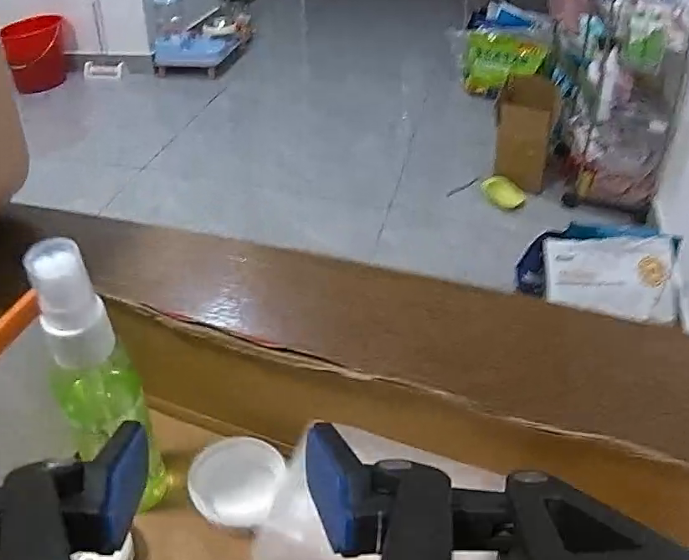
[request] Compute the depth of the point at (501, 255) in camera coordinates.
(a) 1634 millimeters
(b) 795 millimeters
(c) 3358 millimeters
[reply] (a)
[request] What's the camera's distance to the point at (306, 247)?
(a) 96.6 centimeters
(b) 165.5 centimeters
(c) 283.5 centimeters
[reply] (b)
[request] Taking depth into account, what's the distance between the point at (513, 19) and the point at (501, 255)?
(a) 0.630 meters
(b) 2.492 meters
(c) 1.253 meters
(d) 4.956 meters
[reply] (c)
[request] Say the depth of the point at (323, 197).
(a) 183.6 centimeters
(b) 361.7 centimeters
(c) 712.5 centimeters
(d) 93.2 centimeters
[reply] (a)
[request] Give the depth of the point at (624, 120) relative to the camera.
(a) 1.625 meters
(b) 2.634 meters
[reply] (a)
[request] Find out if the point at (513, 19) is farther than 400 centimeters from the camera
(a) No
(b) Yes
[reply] (a)
